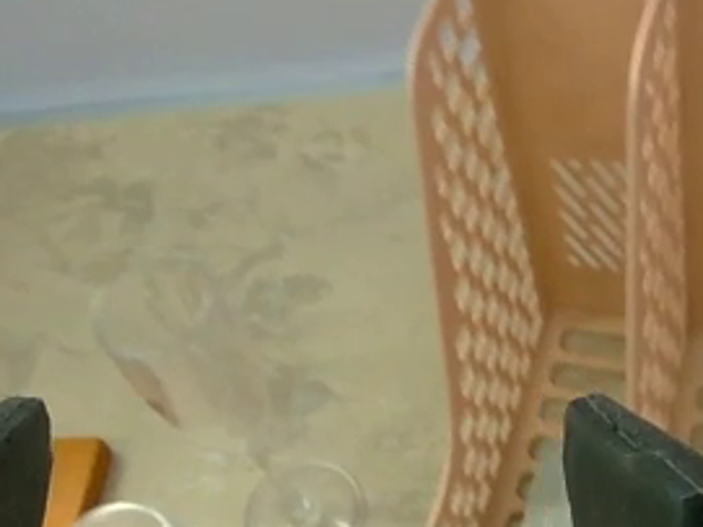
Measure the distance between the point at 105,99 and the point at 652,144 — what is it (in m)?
0.606

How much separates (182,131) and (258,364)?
247 mm

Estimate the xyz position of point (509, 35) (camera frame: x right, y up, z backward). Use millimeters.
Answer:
(67, 97, -442)

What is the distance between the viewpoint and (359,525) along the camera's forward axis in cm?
56.2

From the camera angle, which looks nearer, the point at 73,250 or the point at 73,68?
the point at 73,250

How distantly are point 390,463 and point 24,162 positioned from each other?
44.5 cm

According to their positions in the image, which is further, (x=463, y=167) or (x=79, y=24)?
(x=79, y=24)

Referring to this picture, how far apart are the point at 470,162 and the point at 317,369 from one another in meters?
0.235

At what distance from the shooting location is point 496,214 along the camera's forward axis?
1.571 feet

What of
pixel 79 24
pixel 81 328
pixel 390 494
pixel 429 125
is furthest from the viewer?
pixel 79 24

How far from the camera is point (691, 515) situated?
0.332ft

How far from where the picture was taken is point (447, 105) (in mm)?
405

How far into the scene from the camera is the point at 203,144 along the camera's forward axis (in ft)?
2.619

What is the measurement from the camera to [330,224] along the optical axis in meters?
0.708

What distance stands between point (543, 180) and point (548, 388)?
0.130 meters

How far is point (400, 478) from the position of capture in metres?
0.575

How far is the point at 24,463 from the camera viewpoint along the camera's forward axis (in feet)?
0.442

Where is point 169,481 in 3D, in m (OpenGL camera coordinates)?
(-0.111, -0.133, -0.614)

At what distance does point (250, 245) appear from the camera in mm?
718

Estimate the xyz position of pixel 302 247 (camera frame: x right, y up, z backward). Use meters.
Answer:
(-0.034, 0.010, -0.703)

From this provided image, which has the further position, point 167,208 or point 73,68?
point 73,68

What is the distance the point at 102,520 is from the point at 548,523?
0.675ft

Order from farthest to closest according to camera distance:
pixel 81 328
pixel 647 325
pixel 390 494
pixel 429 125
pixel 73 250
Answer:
pixel 73 250 > pixel 81 328 > pixel 390 494 > pixel 647 325 > pixel 429 125
